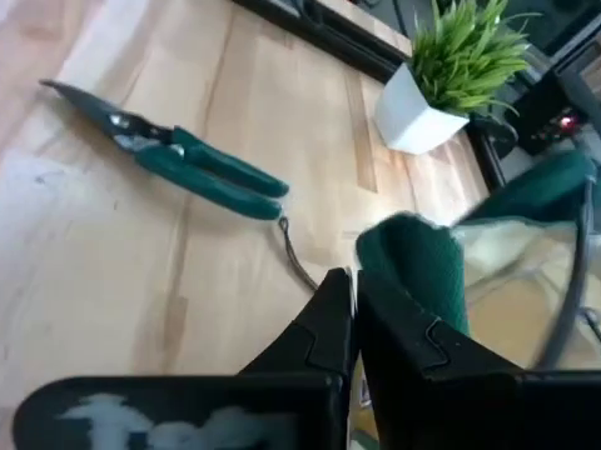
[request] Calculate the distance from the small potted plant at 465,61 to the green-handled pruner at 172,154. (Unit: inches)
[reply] 10.3 in
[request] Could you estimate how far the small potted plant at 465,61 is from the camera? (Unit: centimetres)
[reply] 35.6 cm
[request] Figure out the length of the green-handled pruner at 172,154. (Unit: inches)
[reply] 5.9 in
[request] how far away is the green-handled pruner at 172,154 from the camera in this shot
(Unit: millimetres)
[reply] 256 mm
